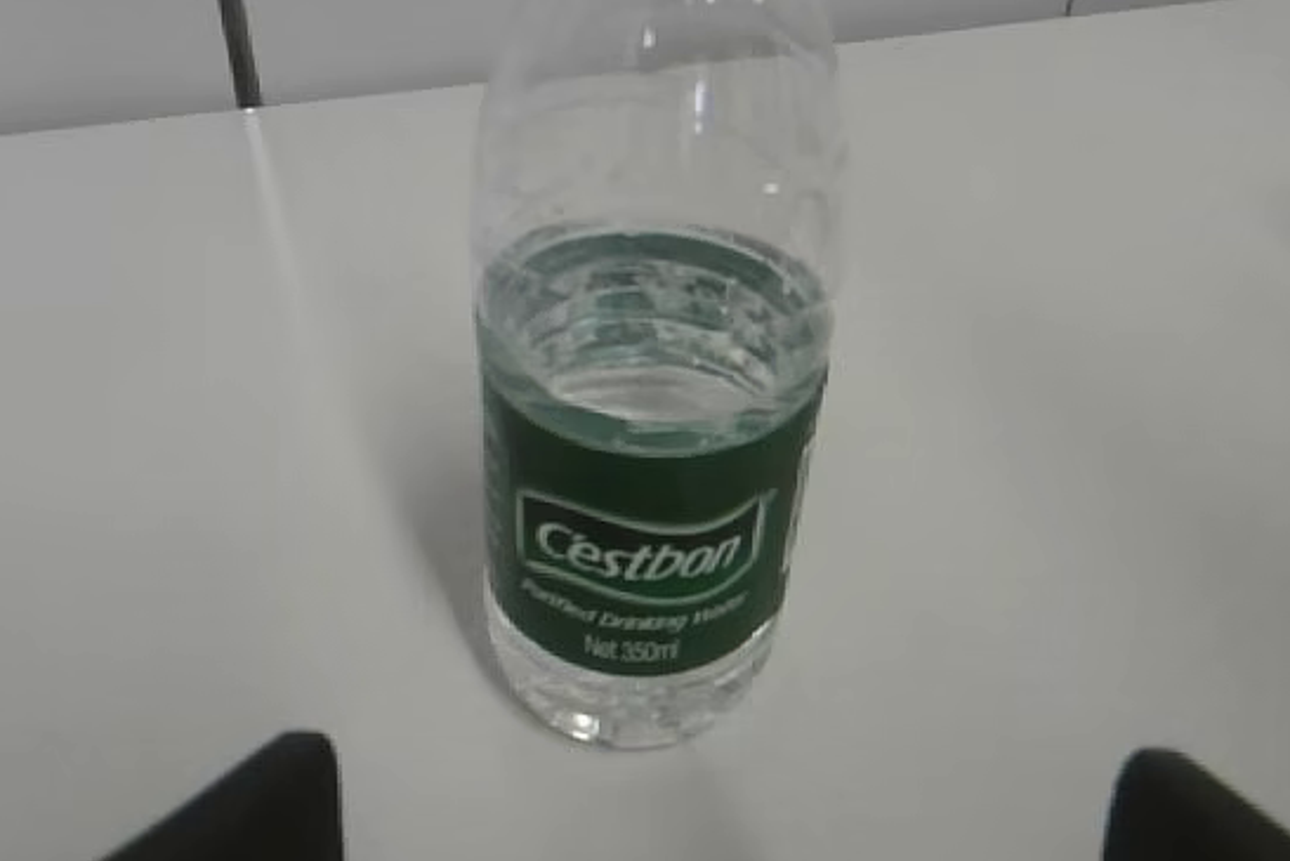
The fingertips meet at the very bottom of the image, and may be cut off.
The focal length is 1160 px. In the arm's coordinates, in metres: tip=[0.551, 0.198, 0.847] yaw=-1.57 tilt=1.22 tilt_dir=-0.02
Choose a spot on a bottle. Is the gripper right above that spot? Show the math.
Bottle: pixel (652, 432)
Where the gripper would land: below the picture
Gap right in the picture: about -0.012 m
Gap up in the picture: about 0.065 m
Picture right, in the arm's axes = (cos(yaw), sin(yaw)) = (cos(-1.57), sin(-1.57)) = (0.001, -1.000)
Picture up, in the arm's axes = (-sin(yaw), cos(yaw)) = (1.000, 0.001)
Move = gap right * picture right + gap up * picture up = -0.012 * (0.001, -1.000) + 0.065 * (1.000, 0.001) = (0.065, 0.012) m
Target = tip + move = (0.551, 0.198) + (0.065, 0.012) = (0.616, 0.210) m
Distance to move = sqrt(0.065^2 + 0.012^2) = 0.066 m
Lined up (within 0.02 m)? 0.066 >= 0.02, so no
